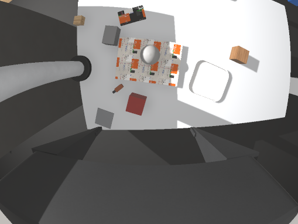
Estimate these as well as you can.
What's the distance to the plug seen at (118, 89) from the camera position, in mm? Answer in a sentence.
The z-distance from the camera to the plug seen at (118, 89) is 445 millimetres.

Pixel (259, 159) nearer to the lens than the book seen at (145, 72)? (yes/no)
No.

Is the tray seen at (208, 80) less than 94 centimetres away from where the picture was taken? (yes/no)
Yes.

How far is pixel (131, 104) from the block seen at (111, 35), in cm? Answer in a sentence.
Pixel (131, 104) and the block seen at (111, 35) sit about 21.7 centimetres from each other.

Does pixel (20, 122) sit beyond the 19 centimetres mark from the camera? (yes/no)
Yes.

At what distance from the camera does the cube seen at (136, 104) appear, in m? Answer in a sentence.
Looking through the camera, the cube seen at (136, 104) is about 0.416 metres away.

